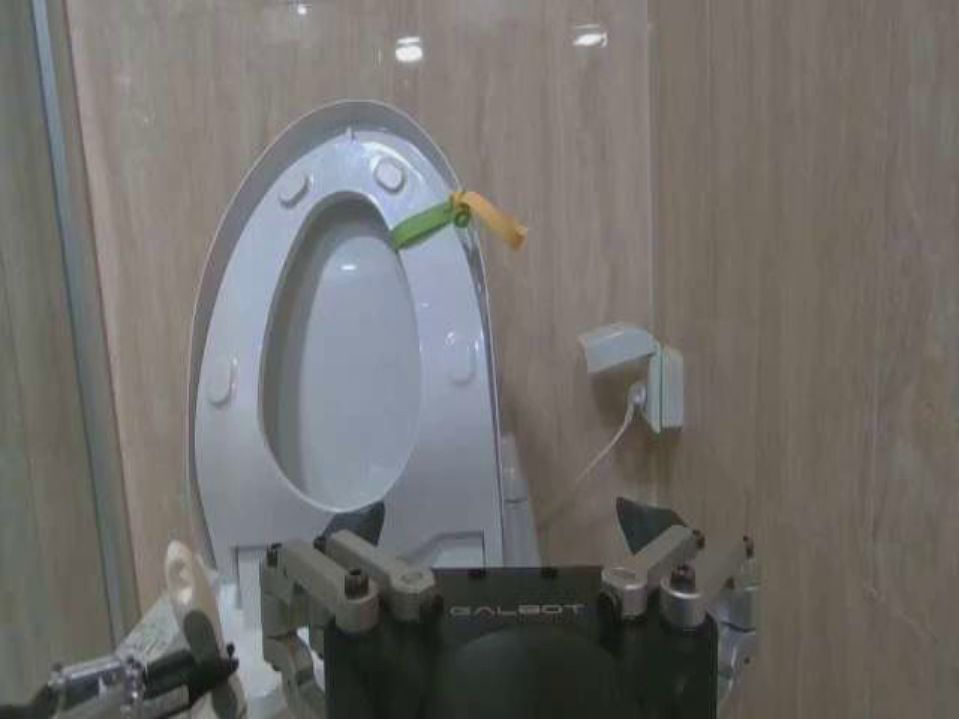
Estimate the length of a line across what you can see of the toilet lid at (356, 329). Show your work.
Physical span ≈ 37.0 cm
Edge pixels: (192, 337), (487, 324)
Apparent span = √((487 - 192)² + (337 - 324)²) = 295 px
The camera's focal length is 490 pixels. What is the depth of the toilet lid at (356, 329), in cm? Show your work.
Distance from the camera = focal length × physical span / apparent span = 490 × 37.0 / 295 = 61.5 cm
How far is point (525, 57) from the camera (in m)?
0.875
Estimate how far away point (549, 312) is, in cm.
90.8
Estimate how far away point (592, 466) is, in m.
0.910
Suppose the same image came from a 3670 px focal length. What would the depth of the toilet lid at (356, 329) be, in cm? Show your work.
Distance from the camera = focal length × physical span / apparent span = 3670 × 37.0 / 295 = 460.3 cm
